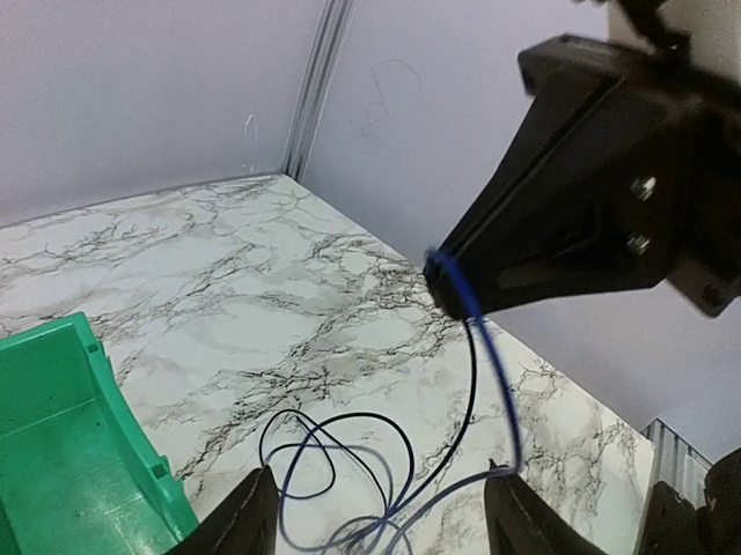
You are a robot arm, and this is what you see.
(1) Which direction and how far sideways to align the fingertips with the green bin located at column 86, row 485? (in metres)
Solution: left by 0.188 m
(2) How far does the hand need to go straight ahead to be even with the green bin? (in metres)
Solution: 0.047 m
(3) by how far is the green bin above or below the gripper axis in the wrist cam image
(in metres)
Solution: down by 0.104 m
